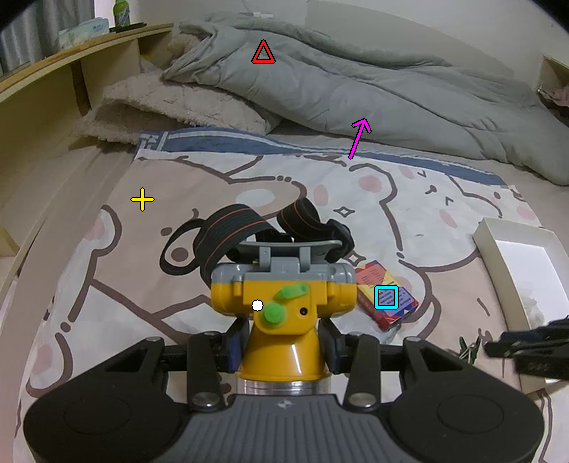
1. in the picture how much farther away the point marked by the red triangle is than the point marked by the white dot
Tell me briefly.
Roughly 44.1 cm farther from the camera.
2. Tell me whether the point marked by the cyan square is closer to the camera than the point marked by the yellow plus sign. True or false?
true
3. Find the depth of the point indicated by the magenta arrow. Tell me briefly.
Around 60.3 cm.
